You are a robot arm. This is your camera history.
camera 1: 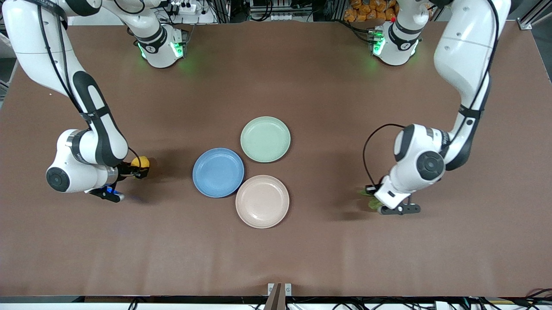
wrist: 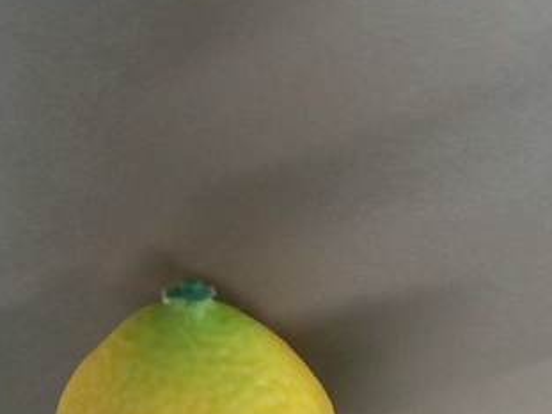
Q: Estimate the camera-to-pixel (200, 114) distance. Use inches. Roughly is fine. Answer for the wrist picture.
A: 5
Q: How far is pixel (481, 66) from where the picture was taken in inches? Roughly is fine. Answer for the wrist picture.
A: 5
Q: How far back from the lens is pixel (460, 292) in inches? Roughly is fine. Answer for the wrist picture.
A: 6
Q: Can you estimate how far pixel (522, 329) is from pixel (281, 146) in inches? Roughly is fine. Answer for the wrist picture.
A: 3
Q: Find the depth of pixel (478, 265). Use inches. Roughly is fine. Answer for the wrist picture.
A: 6
